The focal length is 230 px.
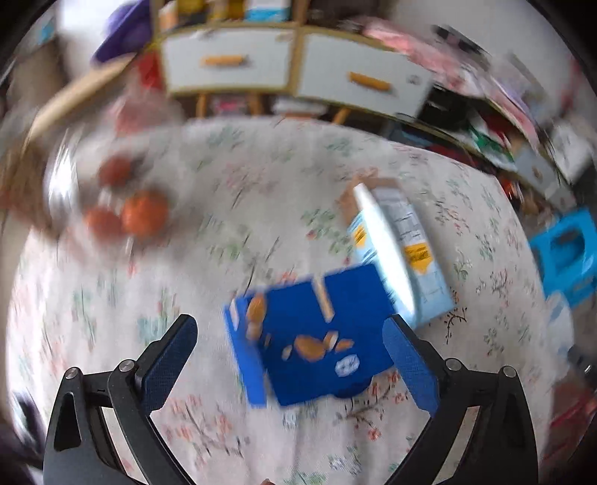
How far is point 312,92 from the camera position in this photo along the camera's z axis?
0.53 metres

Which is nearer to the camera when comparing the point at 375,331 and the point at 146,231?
the point at 375,331

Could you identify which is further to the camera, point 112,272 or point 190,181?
point 190,181

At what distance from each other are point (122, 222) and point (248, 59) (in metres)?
0.57

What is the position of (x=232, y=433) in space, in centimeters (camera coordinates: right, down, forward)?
(-3.6, 11.3, 10.4)

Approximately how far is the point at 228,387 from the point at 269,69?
2.203 ft

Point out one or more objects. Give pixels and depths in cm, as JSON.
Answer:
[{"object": "flat dark blue snack box", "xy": [309, 335], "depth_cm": 12.1}, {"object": "light blue carton", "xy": [395, 246], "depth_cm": 13.7}, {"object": "floral tablecloth", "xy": [231, 238], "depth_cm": 16.6}]

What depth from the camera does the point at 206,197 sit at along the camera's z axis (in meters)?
0.18

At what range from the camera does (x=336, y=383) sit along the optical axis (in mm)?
110

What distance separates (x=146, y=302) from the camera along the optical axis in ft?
0.44

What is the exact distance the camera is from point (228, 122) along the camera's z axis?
235 mm

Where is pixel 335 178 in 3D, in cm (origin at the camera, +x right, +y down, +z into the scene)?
(4.2, -6.9, 20.7)

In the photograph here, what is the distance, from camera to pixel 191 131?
22.3cm

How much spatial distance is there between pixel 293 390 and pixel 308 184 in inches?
6.48

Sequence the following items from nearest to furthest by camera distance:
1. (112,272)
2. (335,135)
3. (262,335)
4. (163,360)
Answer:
1. (163,360)
2. (262,335)
3. (112,272)
4. (335,135)

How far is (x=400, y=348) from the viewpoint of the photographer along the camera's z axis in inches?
3.42

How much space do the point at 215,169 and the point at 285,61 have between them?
49.3cm

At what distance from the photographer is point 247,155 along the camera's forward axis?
0.21 meters
